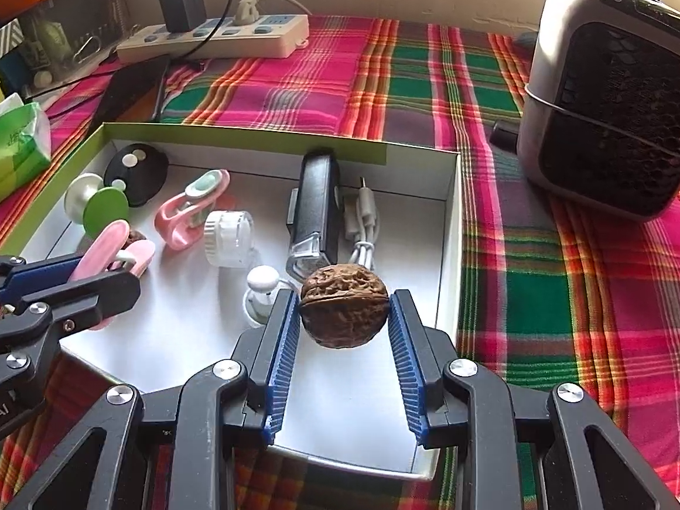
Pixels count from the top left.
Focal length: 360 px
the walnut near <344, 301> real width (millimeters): 28
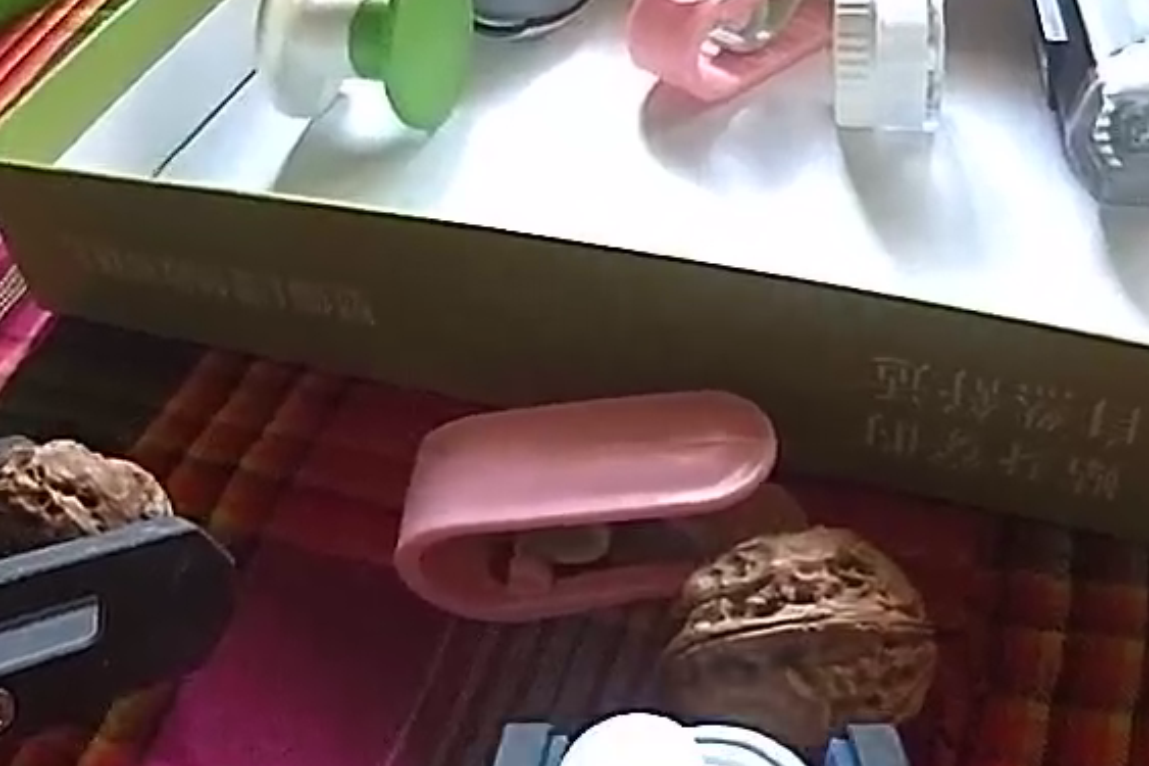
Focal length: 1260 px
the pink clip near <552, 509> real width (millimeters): 25
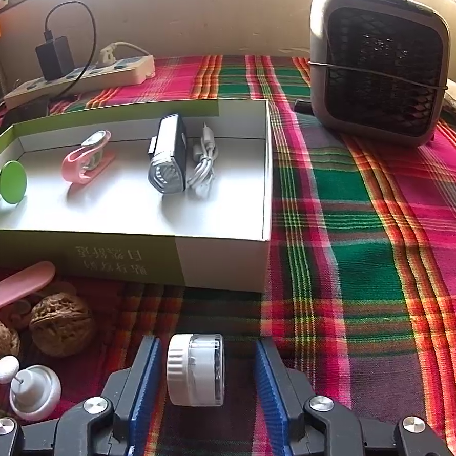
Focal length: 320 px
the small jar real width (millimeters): 19
